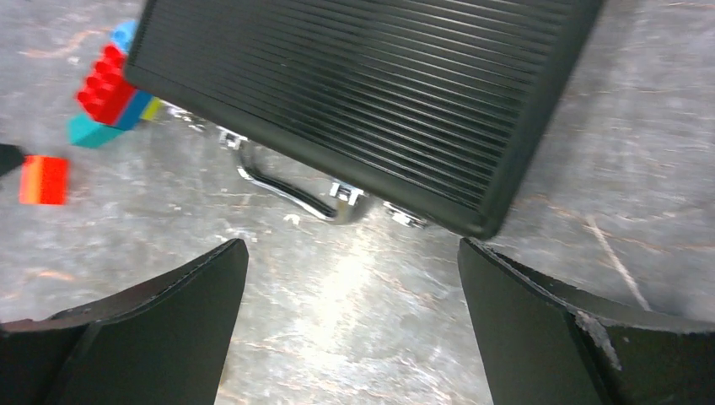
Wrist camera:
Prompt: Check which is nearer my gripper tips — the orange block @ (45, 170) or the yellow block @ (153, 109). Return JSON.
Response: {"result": "yellow block"}

